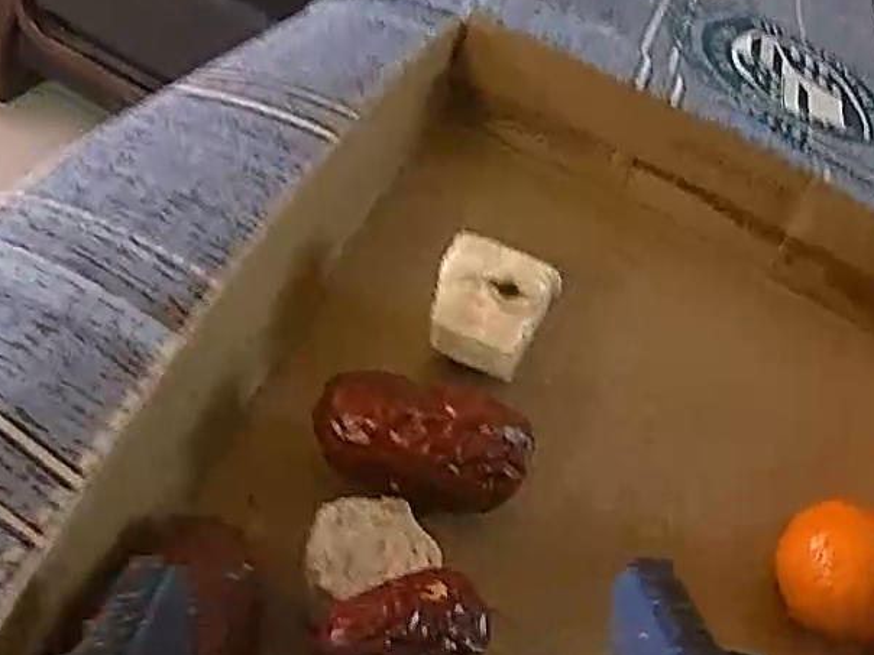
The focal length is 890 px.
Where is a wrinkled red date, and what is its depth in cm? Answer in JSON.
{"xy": [450, 448], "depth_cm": 17.2}
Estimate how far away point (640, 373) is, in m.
0.231
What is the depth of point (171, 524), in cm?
15.8
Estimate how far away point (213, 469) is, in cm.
17.7
